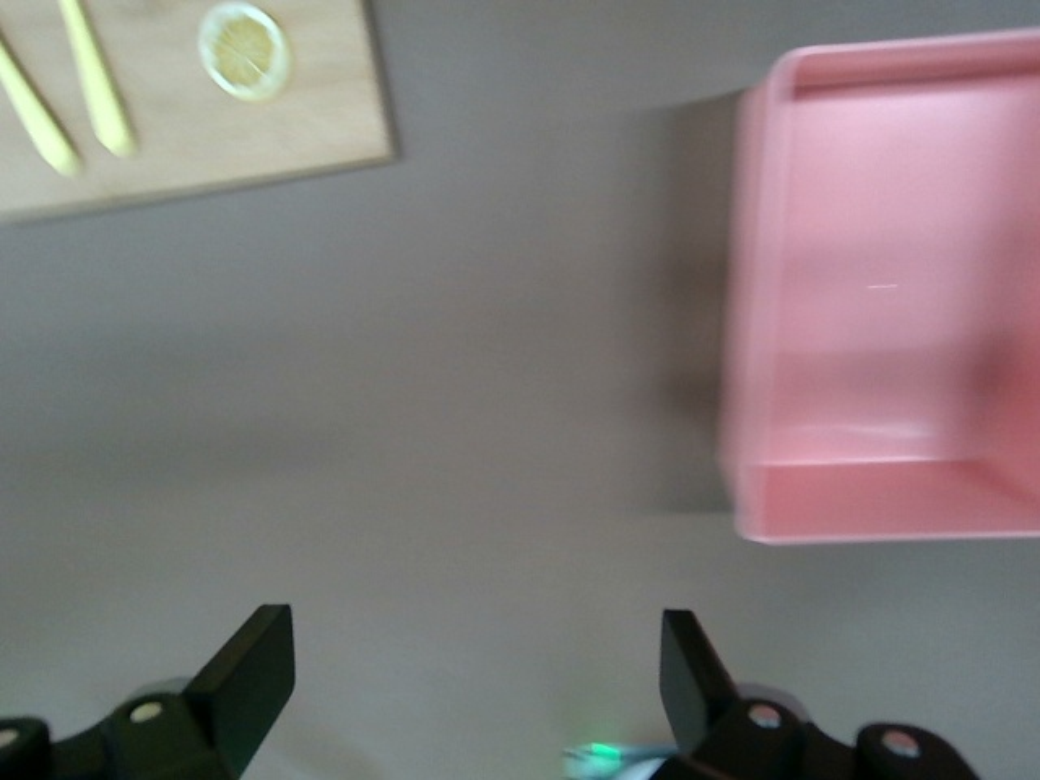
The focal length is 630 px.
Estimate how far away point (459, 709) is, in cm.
65.4
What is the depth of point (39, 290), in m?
0.511
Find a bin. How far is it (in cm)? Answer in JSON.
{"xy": [892, 293], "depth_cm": 48.7}
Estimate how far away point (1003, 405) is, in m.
0.502
